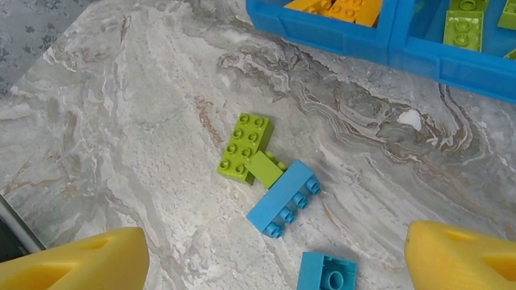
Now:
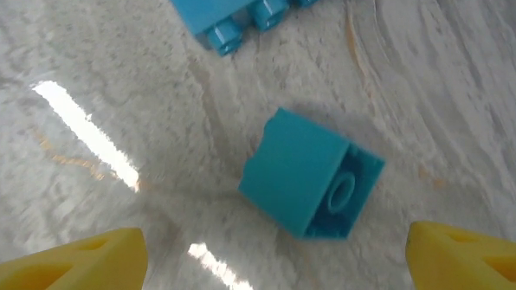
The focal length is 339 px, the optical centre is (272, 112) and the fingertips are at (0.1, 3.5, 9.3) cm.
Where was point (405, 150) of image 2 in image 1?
[371, 257]
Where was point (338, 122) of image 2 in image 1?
[335, 253]
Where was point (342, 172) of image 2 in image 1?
[330, 270]
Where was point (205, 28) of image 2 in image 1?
[264, 228]
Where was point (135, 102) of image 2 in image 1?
[249, 269]
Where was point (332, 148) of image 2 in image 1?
[319, 259]
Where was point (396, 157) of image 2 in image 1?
[369, 261]
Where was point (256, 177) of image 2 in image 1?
[300, 285]
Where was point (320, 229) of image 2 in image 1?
out of view
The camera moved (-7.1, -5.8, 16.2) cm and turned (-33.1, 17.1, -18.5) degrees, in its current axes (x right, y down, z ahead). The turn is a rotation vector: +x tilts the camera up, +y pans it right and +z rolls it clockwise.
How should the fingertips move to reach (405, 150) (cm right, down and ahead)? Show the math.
In image 1: (371, 257)
Lens distortion: small
Corrected for the turn = (371, 257) rotated by (33.1, -17.1, 18.5) degrees = (247, 59)
Shift in x = 247 - 405 = -158 px
Pixels from centre = 247 - 272 = -25 px
Depth = (focal length * move right - pixels from centre * move ahead) / shift = (339 * (-7.1) - (-25) * 16.2) / (-158) = (-2406.9 - (-405)) / (-158) = -2001.9 / (-158) = 12.7 cm
Right of the camera = (x - centre x) * depth / focal length = (405 - 272) * 12.7 / 339 = 5.0 cm
Down from the camera = (y - centre y) * depth / focal length = (150 - 112) * 12.7 / 339 = 1.4 cm
Offset = (right, down, depth) - fingertips = (5.0, 1.4, 12.7) - (0.1, 3.5, 9.3) = (4.9, -2.1, 3.4) cm
Would the fingertips close on that exact spot? no
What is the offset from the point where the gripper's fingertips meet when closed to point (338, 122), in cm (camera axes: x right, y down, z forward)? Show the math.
In image 1: (335, 253)
Lens distortion: small
Corrected for the turn = (335, 253) rotated by (33.1, -17.1, 18.5) degrees = (217, 46)
Shift in x = 217 - 338 = -121 px
Pixels from centre = 217 - 272 = -55 px
Depth = (focal length * move right - pixels from centre * move ahead) / shift = (339 * (-7.1) - (-55) * 16.2) / (-121) = (-2406.9 - (-891)) / (-121) = -1515.9 / (-121) = 12.5 cm
Right of the camera = (x - centre x) * depth / focal length = (338 - 272) * 12.5 / 339 = 2.4 cm
Down from the camera = (y - centre y) * depth / focal length = (122 - 112) * 12.5 / 339 = 0.4 cm
Offset = (right, down, depth) - fingertips = (2.4, 0.4, 12.5) - (0.1, 3.5, 9.3) = (2.3, -3.1, 3.2) cm
Would the fingertips close on that exact spot? no
